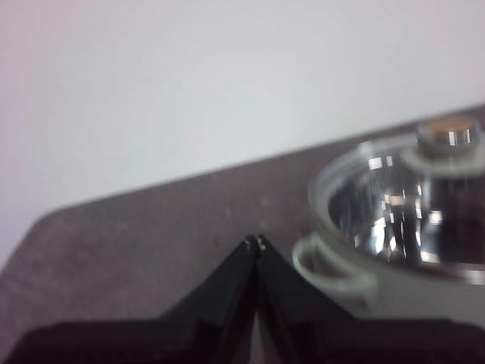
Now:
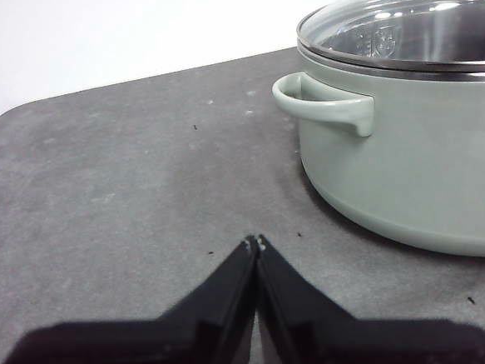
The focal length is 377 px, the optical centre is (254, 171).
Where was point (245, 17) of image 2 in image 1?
[256, 126]
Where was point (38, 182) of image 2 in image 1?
[78, 304]
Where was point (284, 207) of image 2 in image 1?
hidden
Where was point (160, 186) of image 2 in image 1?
hidden
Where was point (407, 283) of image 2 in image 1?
out of view
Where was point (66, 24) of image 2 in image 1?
[98, 141]
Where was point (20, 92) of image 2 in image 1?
[53, 200]
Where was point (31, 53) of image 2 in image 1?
[65, 167]
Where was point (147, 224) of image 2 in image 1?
hidden
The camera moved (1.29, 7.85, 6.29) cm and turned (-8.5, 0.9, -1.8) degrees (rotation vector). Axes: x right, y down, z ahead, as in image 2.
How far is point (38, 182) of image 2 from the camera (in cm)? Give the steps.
In image 1: (78, 304)
Lens distortion: small
With the camera's turn undone = (78, 304) rotated by (8.5, -0.9, 1.8) degrees = (75, 239)
Parallax in y = 239 - 182 = 57 px
Pixels from centre = 239 - 171 = 68 px
Depth = (focal length * move down - pixels from centre * move ahead) / parallax = (377 * 7.85 - 68 * 6.29) / 57 = (2959.45 - 427.72) / 57 = 2531.73 / 57 = 44.4 cm
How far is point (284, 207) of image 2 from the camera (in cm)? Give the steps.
In image 1: hidden, so can't triangulate
Depth by eye ≈ 34.0 cm
